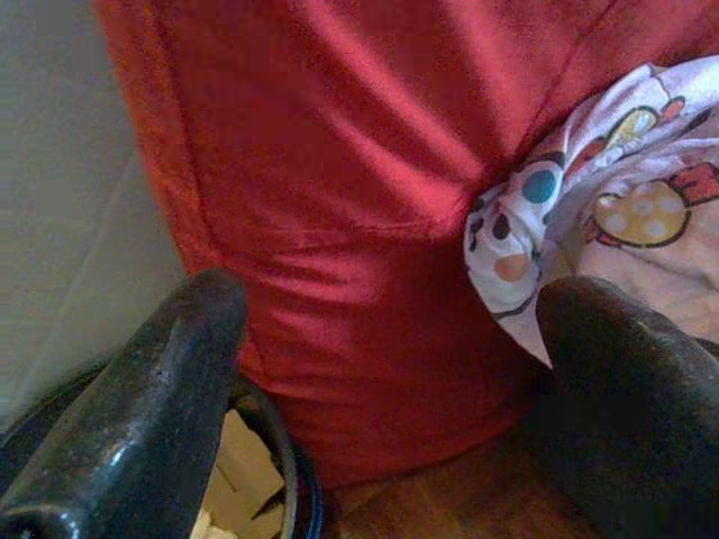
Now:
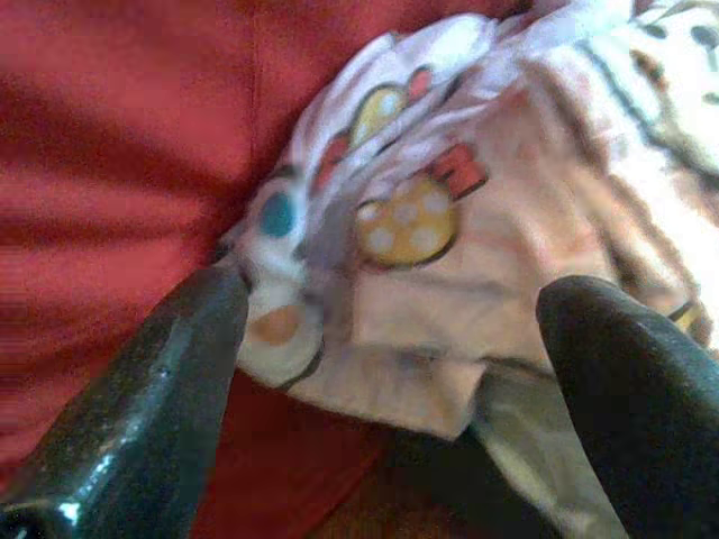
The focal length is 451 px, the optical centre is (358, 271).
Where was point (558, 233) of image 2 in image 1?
out of view
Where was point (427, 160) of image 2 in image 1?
[666, 172]
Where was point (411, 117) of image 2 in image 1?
[655, 137]
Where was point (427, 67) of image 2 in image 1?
[682, 98]
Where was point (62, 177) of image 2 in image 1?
[452, 125]
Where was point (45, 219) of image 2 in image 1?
[432, 148]
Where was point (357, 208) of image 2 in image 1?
[597, 197]
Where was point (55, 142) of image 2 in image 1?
[464, 102]
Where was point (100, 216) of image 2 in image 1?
[448, 155]
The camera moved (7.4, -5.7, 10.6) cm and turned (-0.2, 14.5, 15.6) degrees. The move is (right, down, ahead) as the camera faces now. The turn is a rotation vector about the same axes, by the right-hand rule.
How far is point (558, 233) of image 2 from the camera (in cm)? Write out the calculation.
Match in image 1: out of view, so can't triangulate
Estimated depth ≈ 22.7 cm
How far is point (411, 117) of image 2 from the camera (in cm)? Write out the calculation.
Match in image 1: (655, 137)
Lens distortion: too large to triangulate
Estimated depth ≈ 30.7 cm
